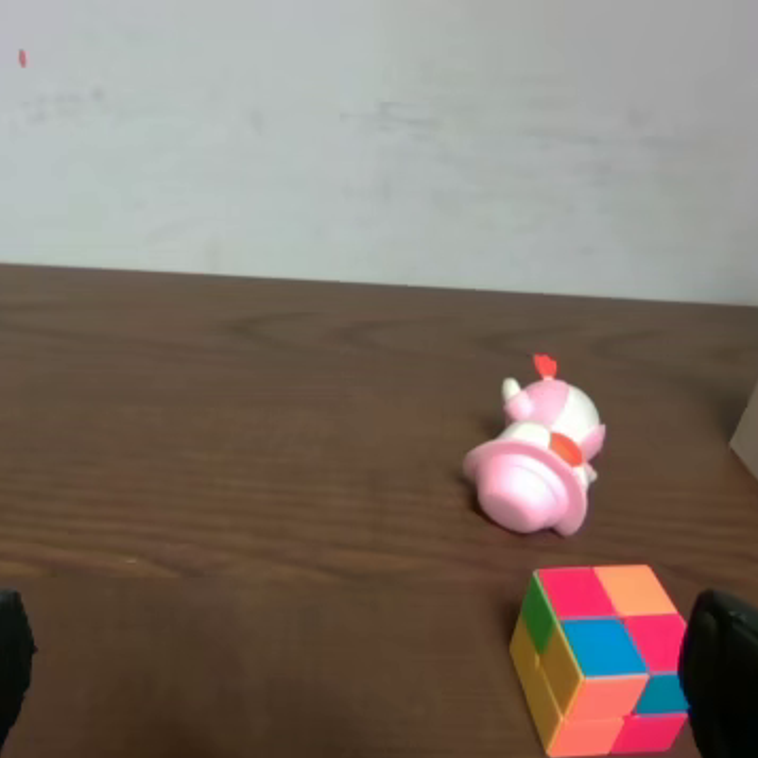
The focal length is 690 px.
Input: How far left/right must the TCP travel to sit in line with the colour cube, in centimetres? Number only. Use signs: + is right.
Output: +9.1
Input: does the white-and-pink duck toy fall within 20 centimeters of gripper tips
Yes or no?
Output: No
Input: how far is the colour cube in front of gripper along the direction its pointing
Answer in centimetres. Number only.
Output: 11.0
